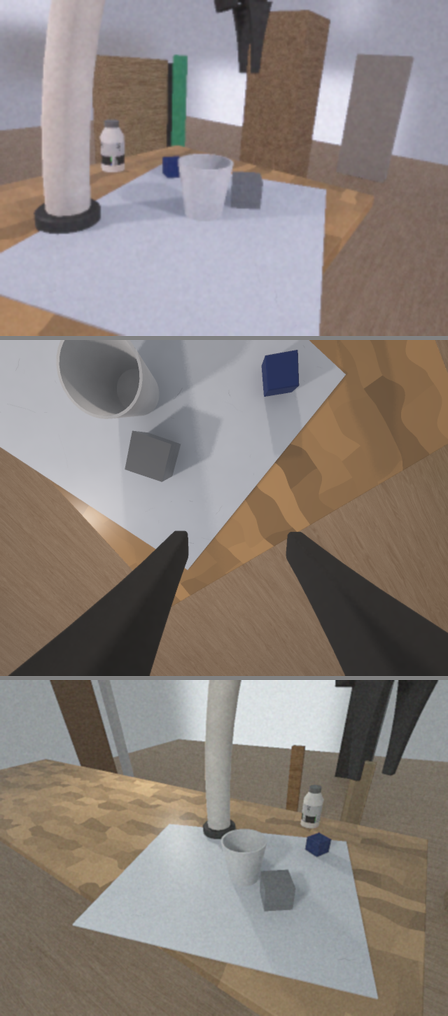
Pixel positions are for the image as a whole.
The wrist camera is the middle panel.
> Tell me the distance from the camera to pixel [356, 544].
About 47.4 inches.
> From the camera's point of view, which is nearer: pixel [433, 553] or the block at [152, 455]?
The block at [152, 455].
> Range to the cup at [106, 378]?
About 10.8 inches.
